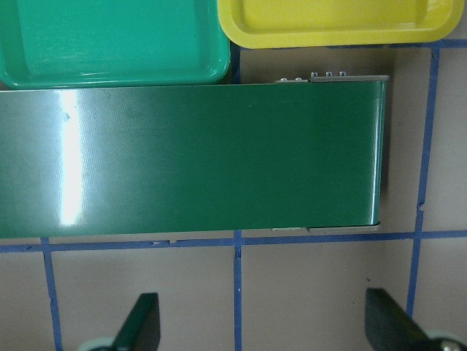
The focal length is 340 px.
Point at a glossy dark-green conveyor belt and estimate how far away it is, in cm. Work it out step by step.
Position in the image: (203, 157)
Edges: (190, 86), (194, 229)
Span in pixels = sqrt((194 - 190)^2 + (229 - 86)^2) = 143 px
Real span ≈ 14.6 cm
Distance = focal length * real span / span in pixels = 340 * 14.6 / 143 = 34.7 cm
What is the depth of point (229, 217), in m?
0.358
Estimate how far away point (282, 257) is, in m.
0.446
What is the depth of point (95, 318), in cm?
45.7
